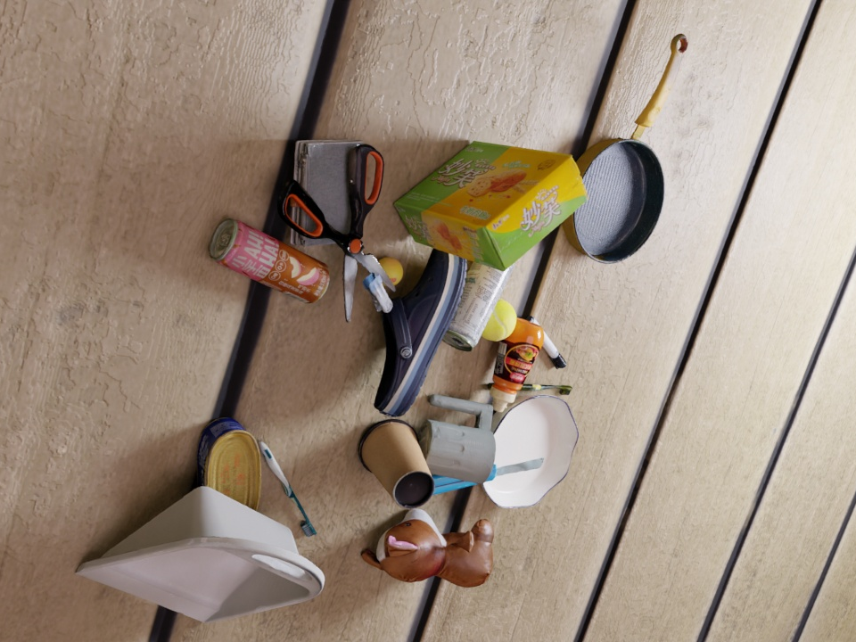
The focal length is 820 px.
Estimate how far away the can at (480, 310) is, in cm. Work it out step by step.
Opposite edges: (490, 266), (461, 350)
Physical span across the view: about 12.8 cm
Apparent span = sqrt((490 - 461)^2 + (350 - 266)^2) = 89 px
Distance from the camera = focal length * physical span / apparent span = 820 * 12.8 / 89 = 117.9 cm
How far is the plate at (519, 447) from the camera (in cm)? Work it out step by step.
Opposite edges: (530, 397), (530, 505)
Physical span across the view: about 18.1 cm
Apparent span = 505 - 397 = 108 px
Distance from the camera = focal length * physical span / apparent span = 820 * 18.1 / 108 = 137.4 cm
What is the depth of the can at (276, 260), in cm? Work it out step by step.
Opposite edges: (212, 234), (326, 289)
Physical span across the view: about 15.7 cm
Apparent span = sqrt((326 - 212)^2 + (289 - 234)^2) = 127 px
Distance from the camera = focal length * physical span / apparent span = 820 * 15.7 / 127 = 101.4 cm
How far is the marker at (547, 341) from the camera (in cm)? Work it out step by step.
Opposite edges: (527, 317), (563, 368)
Physical span across the view: about 10.2 cm
Apparent span = sqrt((563 - 527)^2 + (368 - 317)^2) = 62 px
Distance from the camera = focal length * physical span / apparent span = 820 * 10.2 / 62 = 134.9 cm
